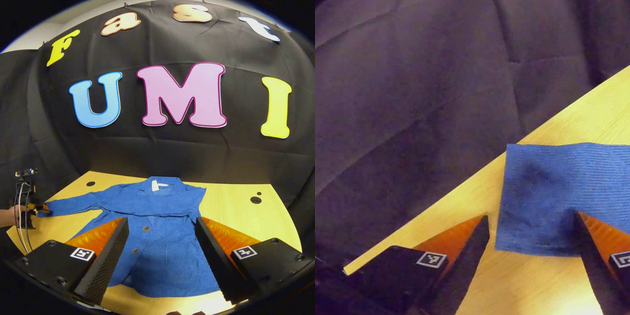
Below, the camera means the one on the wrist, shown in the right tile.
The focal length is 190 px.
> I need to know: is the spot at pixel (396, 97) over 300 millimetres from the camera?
Yes
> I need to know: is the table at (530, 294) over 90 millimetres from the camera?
Yes
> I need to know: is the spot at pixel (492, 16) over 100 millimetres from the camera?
Yes
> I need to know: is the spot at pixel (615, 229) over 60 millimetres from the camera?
Yes
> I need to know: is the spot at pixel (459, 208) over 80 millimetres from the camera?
Yes
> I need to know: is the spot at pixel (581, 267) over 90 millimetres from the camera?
Yes
